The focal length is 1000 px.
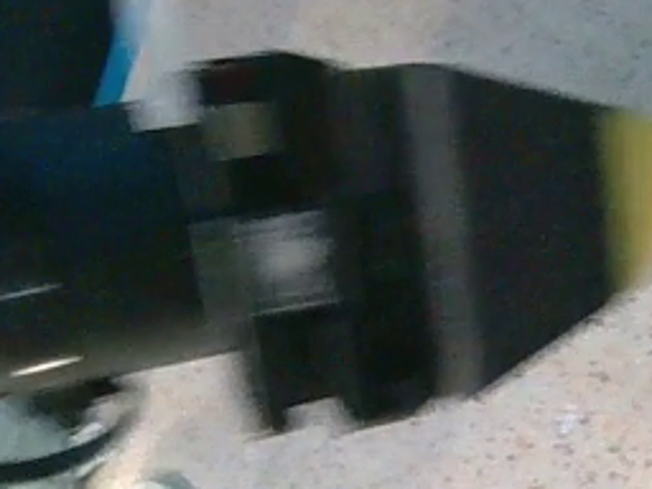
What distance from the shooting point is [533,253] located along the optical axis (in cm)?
17.1

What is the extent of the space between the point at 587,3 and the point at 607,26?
0.051ft

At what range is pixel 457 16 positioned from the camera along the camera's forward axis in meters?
0.404

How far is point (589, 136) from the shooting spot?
0.170 metres

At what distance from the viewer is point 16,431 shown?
56.7cm

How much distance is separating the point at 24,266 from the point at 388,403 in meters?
0.069

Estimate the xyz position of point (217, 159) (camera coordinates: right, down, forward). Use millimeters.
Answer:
(-18, -14, 176)

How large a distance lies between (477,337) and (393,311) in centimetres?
1.6

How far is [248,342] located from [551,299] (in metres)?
0.054

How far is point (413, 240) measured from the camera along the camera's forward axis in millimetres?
172

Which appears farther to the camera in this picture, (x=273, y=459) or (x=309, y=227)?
(x=273, y=459)

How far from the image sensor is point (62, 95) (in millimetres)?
747

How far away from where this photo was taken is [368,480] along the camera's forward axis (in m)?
0.376

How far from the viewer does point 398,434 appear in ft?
1.204

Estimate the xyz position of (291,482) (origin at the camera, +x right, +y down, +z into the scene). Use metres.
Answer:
(-0.014, 0.100, 0.417)

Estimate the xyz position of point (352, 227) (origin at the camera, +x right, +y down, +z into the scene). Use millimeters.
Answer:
(5, -3, 171)

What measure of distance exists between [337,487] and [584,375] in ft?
0.418

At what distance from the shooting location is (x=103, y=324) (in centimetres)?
18.5

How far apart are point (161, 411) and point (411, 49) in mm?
235
